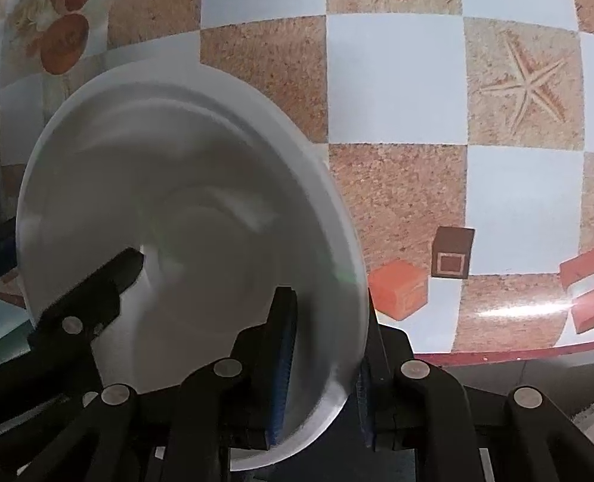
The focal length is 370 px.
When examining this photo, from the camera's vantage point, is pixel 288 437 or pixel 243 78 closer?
pixel 288 437

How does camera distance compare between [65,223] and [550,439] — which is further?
[65,223]

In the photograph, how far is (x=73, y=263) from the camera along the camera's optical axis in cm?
14.7

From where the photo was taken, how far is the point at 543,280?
0.533 feet

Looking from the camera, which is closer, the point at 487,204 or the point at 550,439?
the point at 550,439

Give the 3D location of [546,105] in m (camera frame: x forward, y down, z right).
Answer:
(0.140, -0.064, 0.122)

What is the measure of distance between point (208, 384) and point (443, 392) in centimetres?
5.1

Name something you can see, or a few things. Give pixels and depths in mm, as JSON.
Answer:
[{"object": "plate", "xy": [177, 167], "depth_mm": 135}]

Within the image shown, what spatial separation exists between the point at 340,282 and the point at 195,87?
67 millimetres

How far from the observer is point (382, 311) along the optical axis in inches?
7.18

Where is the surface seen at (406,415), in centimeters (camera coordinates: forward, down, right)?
(7.2, 3.9, 2.3)

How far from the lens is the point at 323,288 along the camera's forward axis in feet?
0.343

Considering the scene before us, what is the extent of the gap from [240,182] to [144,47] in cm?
11.4

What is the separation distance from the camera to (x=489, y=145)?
151 millimetres

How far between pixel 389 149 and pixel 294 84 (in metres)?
0.054

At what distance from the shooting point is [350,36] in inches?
5.88

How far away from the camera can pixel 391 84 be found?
0.152 m

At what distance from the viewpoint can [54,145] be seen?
0.117m
